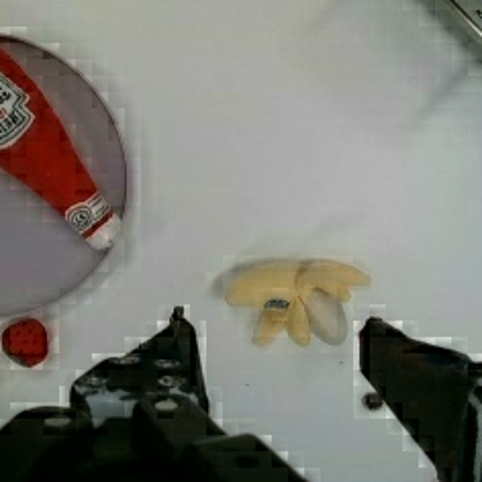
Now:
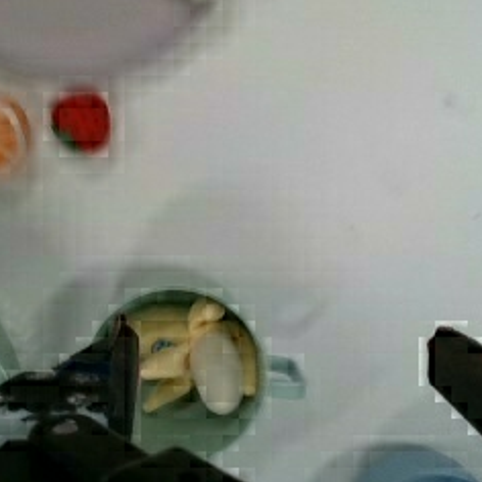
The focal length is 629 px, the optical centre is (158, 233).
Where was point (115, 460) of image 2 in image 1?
on the gripper
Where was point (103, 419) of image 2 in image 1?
on the gripper
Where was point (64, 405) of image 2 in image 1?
on the gripper
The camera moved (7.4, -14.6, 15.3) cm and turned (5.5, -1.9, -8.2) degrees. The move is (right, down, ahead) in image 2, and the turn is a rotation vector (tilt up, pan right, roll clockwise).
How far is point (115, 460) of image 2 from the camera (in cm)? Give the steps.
Match in image 1: it moves with the camera, so can't triangulate
Estimated depth ≈ 9.1 cm
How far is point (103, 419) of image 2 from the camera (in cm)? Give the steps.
Match in image 1: it moves with the camera, so can't triangulate
Estimated depth ≈ 11.0 cm
